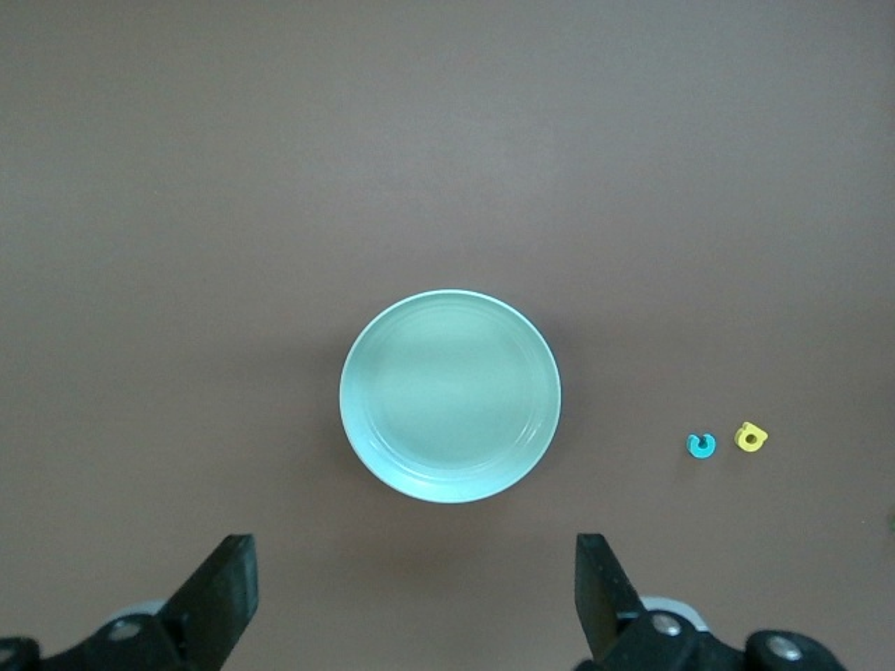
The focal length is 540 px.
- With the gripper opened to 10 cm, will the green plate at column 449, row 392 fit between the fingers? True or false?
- False
